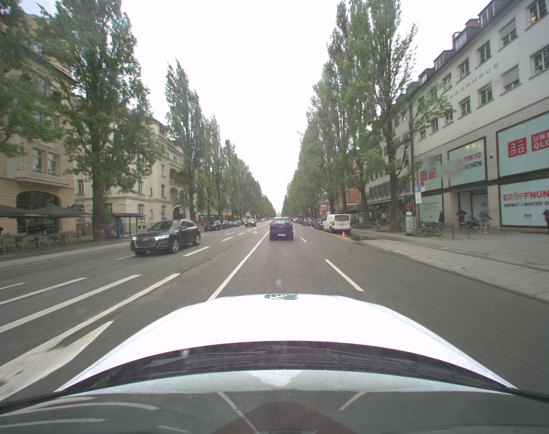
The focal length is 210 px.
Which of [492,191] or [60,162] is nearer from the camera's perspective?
[492,191]

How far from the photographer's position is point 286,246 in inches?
435

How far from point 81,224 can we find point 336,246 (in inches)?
1320

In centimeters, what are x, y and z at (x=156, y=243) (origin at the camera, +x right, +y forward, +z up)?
(-572, 964, -130)

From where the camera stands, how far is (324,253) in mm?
8695

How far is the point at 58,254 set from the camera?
1054 cm

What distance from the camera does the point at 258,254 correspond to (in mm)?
8692

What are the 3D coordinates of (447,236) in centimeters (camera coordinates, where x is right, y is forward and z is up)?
(1086, 1319, -130)

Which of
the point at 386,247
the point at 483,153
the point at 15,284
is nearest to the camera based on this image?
the point at 15,284

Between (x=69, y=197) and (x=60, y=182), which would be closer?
(x=60, y=182)

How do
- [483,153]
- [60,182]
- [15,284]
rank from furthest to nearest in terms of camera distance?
1. [60,182]
2. [483,153]
3. [15,284]

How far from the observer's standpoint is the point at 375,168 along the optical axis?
17026 millimetres

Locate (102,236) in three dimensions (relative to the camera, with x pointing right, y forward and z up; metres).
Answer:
(-15.62, 18.26, -1.78)

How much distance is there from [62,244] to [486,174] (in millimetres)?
33494

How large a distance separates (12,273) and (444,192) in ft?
100

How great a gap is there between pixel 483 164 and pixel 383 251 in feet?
53.1

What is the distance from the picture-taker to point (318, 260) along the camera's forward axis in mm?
7223

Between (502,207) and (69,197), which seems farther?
(69,197)

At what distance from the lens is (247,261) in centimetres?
729

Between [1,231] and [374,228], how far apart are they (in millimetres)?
32728

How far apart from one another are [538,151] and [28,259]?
29.7 meters

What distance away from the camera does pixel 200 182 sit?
123 feet

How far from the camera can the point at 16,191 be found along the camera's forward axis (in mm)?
18420
